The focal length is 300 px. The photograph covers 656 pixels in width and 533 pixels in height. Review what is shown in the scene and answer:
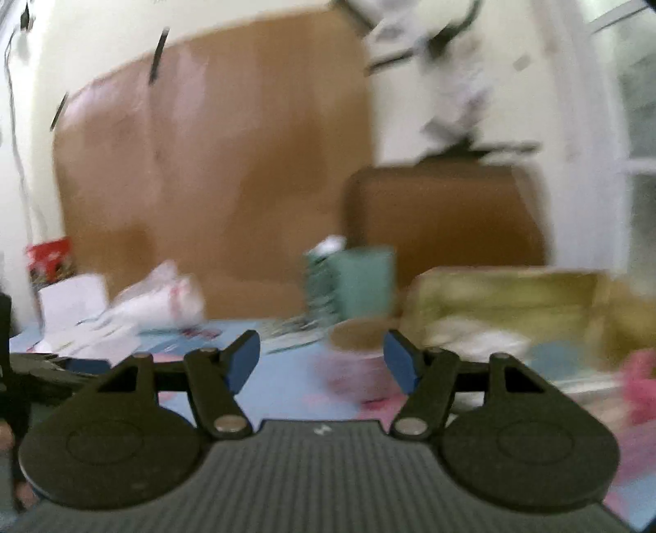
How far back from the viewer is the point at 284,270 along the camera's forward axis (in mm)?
514

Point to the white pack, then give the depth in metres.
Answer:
[82,323], 0.318 metres

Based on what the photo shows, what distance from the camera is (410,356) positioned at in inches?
3.80

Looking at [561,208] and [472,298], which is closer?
[472,298]

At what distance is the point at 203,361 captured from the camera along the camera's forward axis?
3.29 inches

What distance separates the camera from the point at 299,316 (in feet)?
1.652

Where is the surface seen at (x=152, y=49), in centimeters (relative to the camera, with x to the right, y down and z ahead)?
(-34.3, -43.5, 43.5)

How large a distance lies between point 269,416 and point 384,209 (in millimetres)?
332

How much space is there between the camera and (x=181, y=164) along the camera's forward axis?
0.485m

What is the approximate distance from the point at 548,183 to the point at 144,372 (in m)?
0.611

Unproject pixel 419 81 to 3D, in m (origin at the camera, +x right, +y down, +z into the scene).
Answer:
(0.163, -0.296, 0.415)

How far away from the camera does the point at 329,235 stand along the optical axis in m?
0.494

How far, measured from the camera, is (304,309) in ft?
1.703

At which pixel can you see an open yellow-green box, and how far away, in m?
[512, 299], 0.357 m

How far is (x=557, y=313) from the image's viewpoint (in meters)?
0.329

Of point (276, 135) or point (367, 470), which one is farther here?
point (276, 135)

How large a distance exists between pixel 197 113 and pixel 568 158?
691 millimetres

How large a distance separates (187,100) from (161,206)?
0.204 metres

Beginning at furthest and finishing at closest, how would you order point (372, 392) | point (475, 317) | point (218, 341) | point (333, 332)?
1. point (218, 341)
2. point (475, 317)
3. point (333, 332)
4. point (372, 392)
